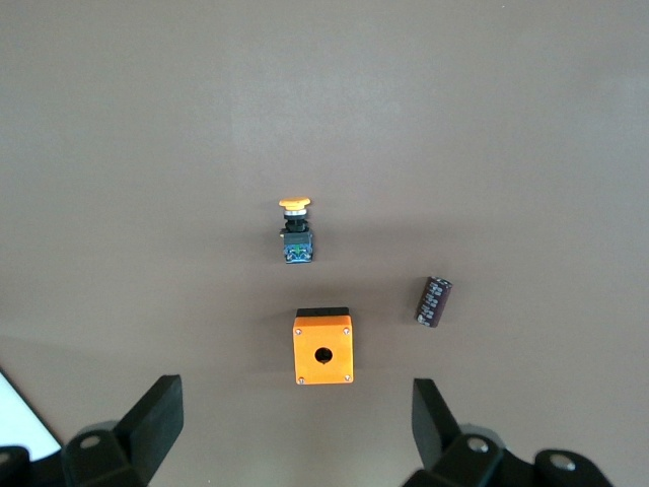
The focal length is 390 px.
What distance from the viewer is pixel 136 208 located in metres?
0.51

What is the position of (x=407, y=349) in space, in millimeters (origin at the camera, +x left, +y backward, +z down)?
(-112, -549, 146)

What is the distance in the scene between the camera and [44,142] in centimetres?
49.0

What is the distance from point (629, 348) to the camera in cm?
54.8

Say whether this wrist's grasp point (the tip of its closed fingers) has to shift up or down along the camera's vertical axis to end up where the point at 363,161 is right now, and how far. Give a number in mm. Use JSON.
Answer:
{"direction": "up", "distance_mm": 164}

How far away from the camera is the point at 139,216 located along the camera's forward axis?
0.51 meters

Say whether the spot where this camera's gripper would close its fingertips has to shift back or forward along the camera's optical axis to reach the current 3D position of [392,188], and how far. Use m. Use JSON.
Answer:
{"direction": "forward", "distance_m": 0.337}

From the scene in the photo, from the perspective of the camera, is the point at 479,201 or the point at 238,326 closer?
the point at 479,201

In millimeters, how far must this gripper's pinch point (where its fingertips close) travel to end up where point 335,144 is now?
376

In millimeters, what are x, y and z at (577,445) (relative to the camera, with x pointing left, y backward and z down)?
(-375, -582, 301)

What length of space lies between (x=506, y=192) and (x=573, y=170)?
0.289 feet

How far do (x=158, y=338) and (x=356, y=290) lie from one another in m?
0.28

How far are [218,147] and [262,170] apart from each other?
6.1 centimetres

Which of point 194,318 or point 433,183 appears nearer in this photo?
point 433,183

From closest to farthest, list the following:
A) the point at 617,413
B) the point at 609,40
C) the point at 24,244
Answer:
the point at 609,40, the point at 24,244, the point at 617,413

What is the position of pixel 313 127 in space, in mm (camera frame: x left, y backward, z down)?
(16, -485, -146)

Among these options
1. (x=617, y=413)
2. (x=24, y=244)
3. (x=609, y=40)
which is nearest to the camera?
(x=609, y=40)

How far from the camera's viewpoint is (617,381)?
0.56m

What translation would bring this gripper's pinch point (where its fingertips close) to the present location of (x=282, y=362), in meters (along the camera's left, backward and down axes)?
(0.052, -0.390, 0.106)

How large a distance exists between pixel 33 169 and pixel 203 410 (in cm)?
39.6

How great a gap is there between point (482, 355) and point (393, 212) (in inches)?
9.53

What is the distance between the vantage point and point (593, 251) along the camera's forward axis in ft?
1.70

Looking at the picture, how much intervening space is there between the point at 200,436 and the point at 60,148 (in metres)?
0.44

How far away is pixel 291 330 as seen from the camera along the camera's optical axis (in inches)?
21.40

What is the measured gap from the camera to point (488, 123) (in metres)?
0.48

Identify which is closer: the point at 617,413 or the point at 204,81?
the point at 204,81

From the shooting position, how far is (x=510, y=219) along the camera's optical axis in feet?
1.67
